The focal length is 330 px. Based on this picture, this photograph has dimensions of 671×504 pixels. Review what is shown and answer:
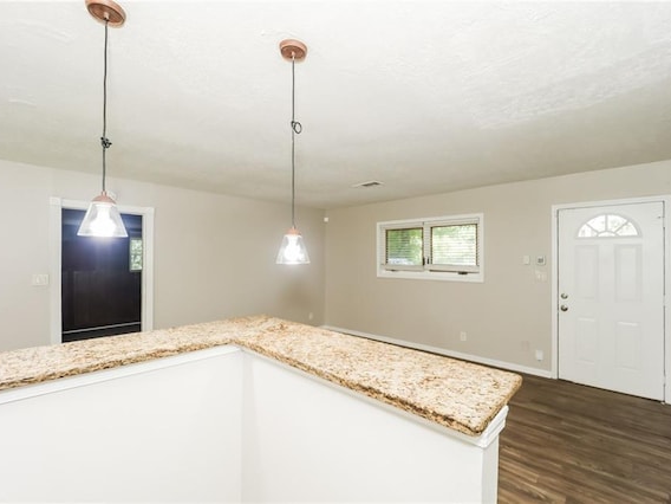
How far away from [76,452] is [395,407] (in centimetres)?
130

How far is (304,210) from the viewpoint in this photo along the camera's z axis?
6.02 meters

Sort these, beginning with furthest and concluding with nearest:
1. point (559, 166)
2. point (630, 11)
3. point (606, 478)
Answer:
point (559, 166)
point (606, 478)
point (630, 11)

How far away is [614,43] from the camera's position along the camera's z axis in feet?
4.61

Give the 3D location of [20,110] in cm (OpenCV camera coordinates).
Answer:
(-207, -93, 225)

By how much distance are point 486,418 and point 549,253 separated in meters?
3.68

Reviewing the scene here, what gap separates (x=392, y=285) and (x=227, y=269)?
103 inches

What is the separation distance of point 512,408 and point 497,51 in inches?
121

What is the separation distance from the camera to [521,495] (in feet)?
6.57

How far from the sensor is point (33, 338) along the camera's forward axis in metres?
3.60

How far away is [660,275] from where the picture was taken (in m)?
3.17

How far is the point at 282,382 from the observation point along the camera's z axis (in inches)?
61.5

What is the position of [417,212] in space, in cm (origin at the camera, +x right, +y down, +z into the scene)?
(130, -62, 510)

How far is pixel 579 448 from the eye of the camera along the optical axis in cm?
245

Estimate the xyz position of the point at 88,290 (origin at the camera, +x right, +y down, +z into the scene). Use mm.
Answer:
(-3123, 486, 4290)

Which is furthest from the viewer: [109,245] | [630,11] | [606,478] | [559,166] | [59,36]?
[109,245]

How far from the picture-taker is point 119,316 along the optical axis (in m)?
4.52

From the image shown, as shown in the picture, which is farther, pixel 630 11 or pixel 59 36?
pixel 59 36

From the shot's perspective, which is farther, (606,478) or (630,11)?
(606,478)

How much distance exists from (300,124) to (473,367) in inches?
76.0

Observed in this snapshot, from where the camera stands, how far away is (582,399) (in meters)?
3.27

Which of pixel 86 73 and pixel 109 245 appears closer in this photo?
pixel 86 73

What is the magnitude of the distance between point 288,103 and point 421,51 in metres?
0.88
